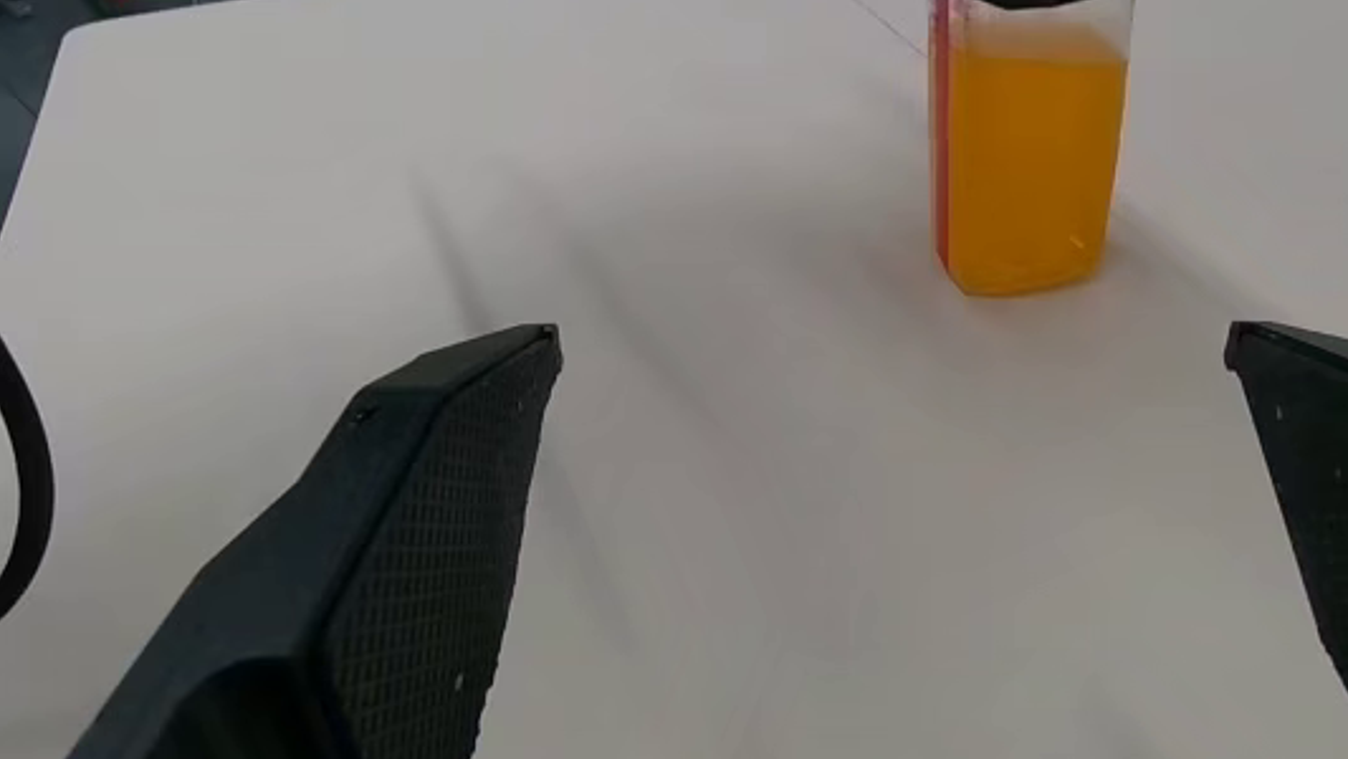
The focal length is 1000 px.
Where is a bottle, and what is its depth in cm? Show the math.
Location: (1028, 84)
Opposite edges: (934, 21), (1128, 41)
Span in pixels = sqrt((1128 - 934)^2 + (41 - 21)^2) = 195 px
True span ≈ 5.8 cm
Depth = focal length * true span / span in pixels = 1000 * 5.8 / 195 = 29.7 cm
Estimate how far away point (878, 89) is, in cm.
45.8
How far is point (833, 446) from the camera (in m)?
0.292
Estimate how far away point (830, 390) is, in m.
0.309
